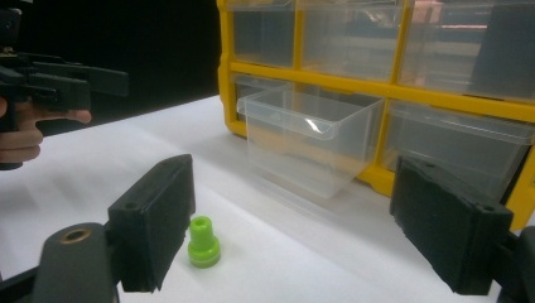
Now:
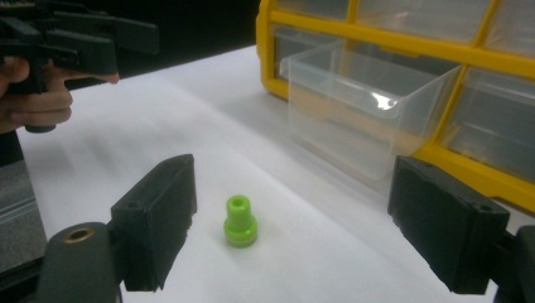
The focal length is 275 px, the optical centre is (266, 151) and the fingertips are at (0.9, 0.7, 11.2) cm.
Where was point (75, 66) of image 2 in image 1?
[53, 102]
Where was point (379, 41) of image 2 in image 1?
[319, 82]
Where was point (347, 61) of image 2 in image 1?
[298, 100]
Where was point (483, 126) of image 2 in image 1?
[416, 150]
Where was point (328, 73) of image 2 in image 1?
[279, 108]
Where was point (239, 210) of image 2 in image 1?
[201, 228]
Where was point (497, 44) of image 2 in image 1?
[409, 82]
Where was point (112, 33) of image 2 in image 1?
[86, 79]
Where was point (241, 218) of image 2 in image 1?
[204, 237]
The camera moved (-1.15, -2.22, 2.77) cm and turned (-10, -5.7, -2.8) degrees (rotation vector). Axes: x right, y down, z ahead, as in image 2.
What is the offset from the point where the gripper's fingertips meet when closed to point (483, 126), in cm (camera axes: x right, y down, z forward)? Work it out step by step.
In image 1: (416, 150)
Lens distortion: small, but the parallax is too slight for a reliable depth
Depth by eye ≈ 23.9 cm
Right of the camera ≈ 19.0 cm
Down from the camera ≈ -2.1 cm
Offset = (right, down, depth) − fingertips = (19.0, -2.1, 23.9) − (0.9, 0.7, 11.2) = (18.1, -2.8, 12.7) cm
If I closed now, would that point be between the fingertips? no
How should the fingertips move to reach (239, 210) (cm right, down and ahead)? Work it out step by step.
In image 1: (201, 228)
Lens distortion: small
With the camera's turn undone = (201, 228) rotated by (10, 5.7, 2.8) degrees = (229, 175)
Shift in y = 175 − 210 = -35 px
Pixels from centre = 175 − 151 = 24 px
Depth = (focal length × move down − pixels from centre × move ahead) / shift = (275 × (-2.22) − 24 × 2.77) / (-35) = (-610.5 − 66.48) / (-35) = -676.98 / (-35) = 19.3 cm
Right of the camera = (x − centre x) × depth / focal length = (239 − 266) × 19.3 / 275 = -1.9 cm
Down from the camera = (y − centre y) × depth / focal length = (210 − 151) × 19.3 / 275 = 4.1 cm
Offset = (right, down, depth) − fingertips = (-1.9, 4.1, 19.3) − (0.9, 0.7, 11.2) = (-2.8, 3.4, 8.1) cm
If I closed now, would that point be between the fingertips? no
